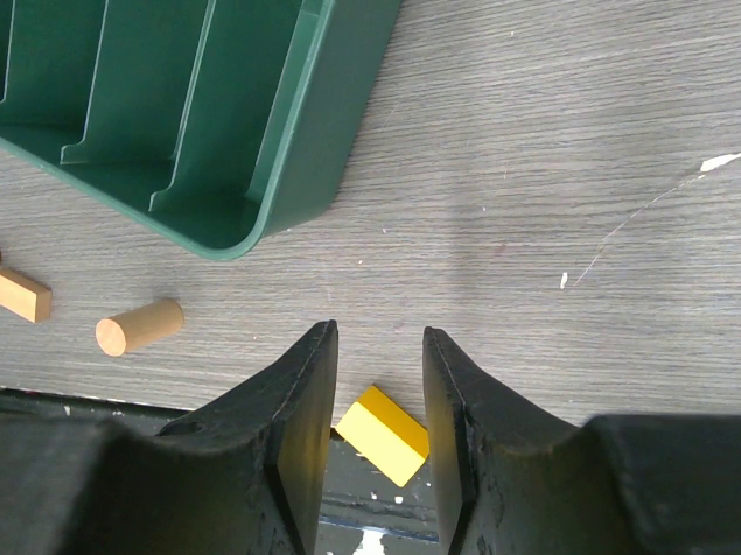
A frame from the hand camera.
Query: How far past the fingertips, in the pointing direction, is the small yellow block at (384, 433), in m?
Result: 0.032 metres.
